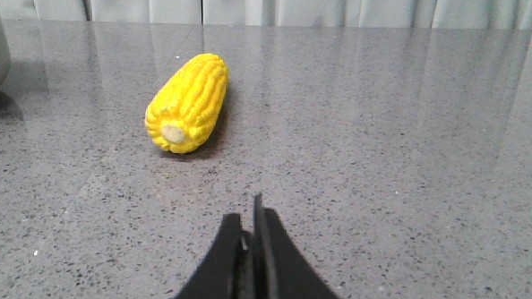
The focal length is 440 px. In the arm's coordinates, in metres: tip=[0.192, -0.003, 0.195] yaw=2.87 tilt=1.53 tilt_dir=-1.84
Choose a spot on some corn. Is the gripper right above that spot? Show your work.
Corn: at (183, 113)
Spot straight below the gripper: below the picture
Gap right in the picture ~ -0.047 m
Gap up in the picture ~ 0.199 m
Picture right, in the arm's axes = (cos(yaw), sin(yaw)) = (cos(2.87), sin(2.87)) = (-0.963, 0.268)
Picture up, in the arm's axes = (-sin(yaw), cos(yaw)) = (-0.268, -0.963)
Move = gap right * picture right + gap up * picture up = -0.047 * (-0.963, 0.268) + 0.199 * (-0.268, -0.963) = (-0.008, -0.204) m
Goal = tip + move = (0.192, -0.003) + (-0.008, -0.204) = (0.184, -0.207) m
Length of the move = sqrt((-0.008)**2 + (-0.204)**2) = 0.204 m
Lined up (within 0.02 m)? 0.204 >= 0.02, so no
